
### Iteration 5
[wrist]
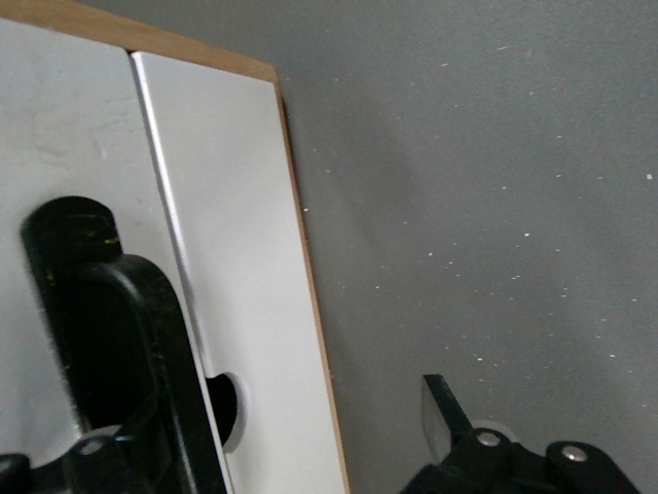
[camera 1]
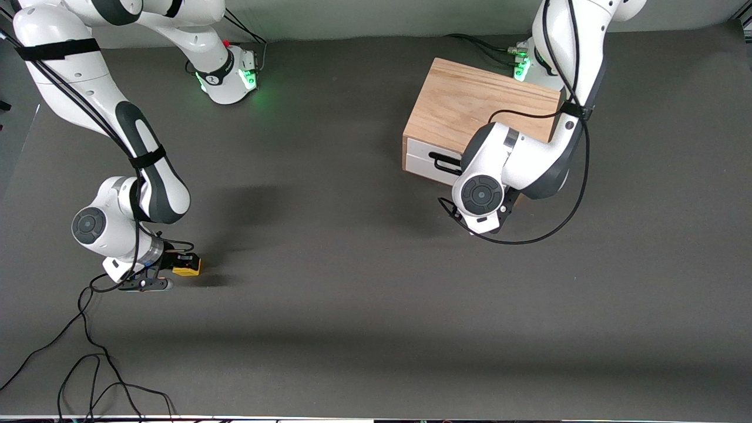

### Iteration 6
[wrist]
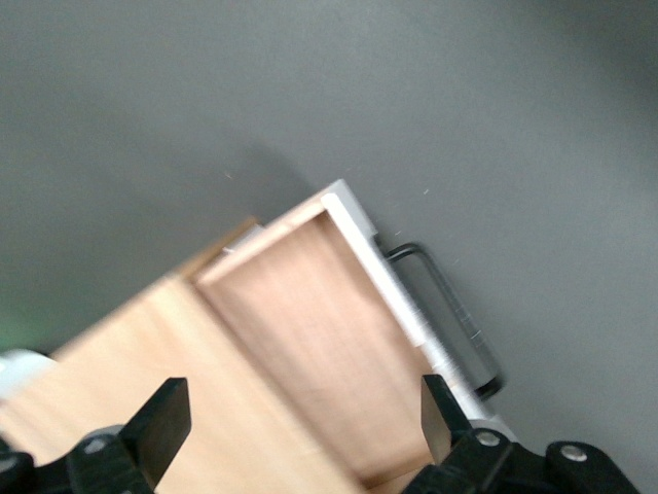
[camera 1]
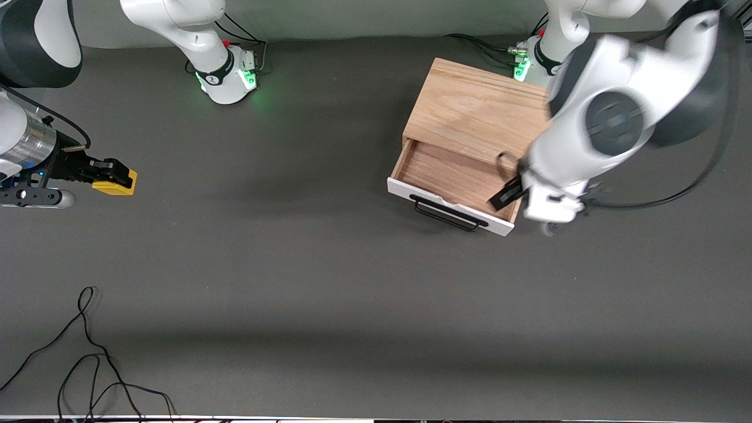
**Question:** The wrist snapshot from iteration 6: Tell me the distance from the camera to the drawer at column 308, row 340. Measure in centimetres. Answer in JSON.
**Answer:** {"estimate_cm": 40}

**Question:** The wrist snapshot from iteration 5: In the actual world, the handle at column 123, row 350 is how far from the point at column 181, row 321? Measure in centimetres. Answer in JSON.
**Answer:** {"estimate_cm": 2}

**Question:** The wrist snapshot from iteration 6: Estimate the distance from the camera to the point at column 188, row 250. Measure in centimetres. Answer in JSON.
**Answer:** {"estimate_cm": 53}

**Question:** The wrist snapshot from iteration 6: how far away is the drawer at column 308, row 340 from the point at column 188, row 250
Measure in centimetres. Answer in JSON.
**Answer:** {"estimate_cm": 23}

